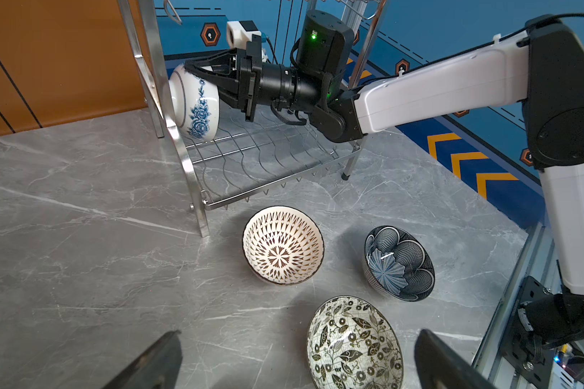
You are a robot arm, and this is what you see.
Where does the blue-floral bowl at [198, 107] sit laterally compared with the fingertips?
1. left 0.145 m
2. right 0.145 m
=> 1
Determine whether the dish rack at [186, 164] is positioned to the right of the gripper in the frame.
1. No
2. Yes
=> 1
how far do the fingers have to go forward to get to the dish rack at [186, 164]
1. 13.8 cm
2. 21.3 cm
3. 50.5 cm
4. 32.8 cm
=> 2
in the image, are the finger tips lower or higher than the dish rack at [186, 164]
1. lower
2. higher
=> 1
